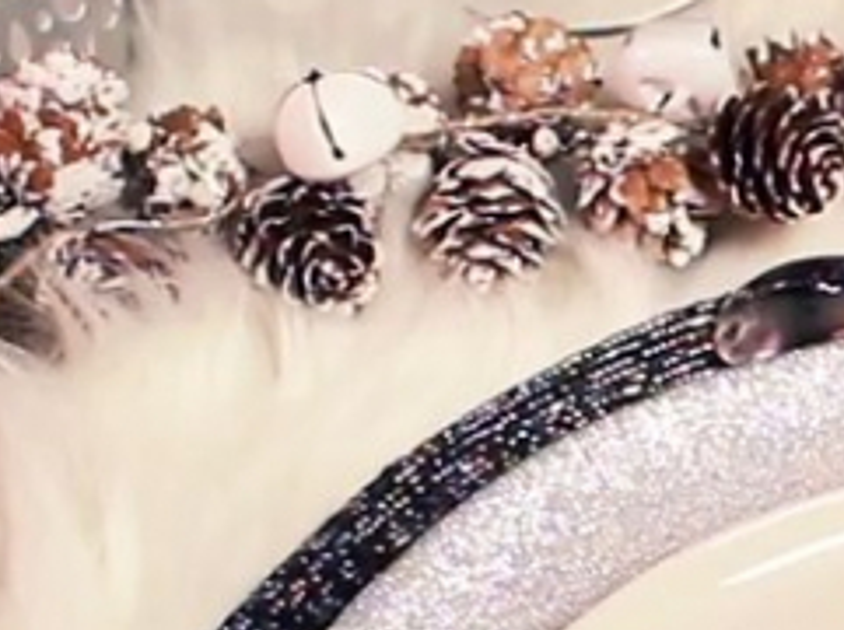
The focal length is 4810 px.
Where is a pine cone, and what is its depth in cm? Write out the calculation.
Location: (54, 138)
Endpoints: (47, 218), (68, 50)
Size in the image = sqrt((68 - 47)^2 + (218 - 50)^2) = 169 px
True size ≈ 3.4 cm
Distance from the camera = focal length * true size / size in the image = 4810 * 3.4 / 169 = 96.8 cm
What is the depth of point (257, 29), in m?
1.01
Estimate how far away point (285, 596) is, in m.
0.90
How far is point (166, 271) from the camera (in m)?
0.97
